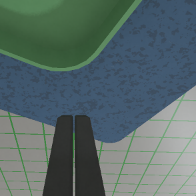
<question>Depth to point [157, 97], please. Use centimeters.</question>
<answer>Around 25.8cm.</answer>
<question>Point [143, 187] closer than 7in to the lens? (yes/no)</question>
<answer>No.</answer>
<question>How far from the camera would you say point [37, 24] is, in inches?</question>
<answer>Around 7.2in.</answer>
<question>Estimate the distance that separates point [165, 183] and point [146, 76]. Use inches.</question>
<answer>Around 10.1in.</answer>
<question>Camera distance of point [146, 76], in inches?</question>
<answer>Around 9.2in.</answer>
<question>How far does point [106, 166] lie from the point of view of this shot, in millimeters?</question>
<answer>Around 380mm.</answer>
